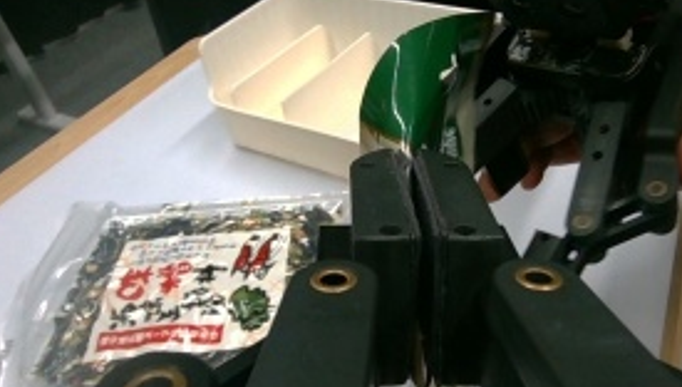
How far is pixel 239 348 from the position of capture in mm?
305

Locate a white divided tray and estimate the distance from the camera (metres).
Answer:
(256, 35), 0.491 metres

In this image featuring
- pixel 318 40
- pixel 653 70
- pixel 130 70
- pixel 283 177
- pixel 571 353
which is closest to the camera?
pixel 571 353

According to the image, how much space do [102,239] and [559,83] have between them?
33.4 cm

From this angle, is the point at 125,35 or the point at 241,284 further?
the point at 125,35

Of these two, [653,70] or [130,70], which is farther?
[130,70]

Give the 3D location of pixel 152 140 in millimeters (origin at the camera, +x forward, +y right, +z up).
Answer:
(518, -175, 49)

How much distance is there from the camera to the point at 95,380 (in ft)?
0.998

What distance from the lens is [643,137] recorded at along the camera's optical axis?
165mm

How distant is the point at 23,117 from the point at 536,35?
2035mm

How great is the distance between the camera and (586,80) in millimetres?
179

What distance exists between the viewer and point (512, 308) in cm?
6.9

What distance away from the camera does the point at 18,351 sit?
33.7 centimetres

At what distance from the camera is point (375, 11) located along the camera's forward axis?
1.565 feet

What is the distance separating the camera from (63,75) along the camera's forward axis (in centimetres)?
212.7

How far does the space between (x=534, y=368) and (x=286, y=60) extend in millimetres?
456

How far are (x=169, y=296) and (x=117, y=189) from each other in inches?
6.23

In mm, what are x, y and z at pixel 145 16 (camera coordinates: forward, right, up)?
(2485, -866, 785)
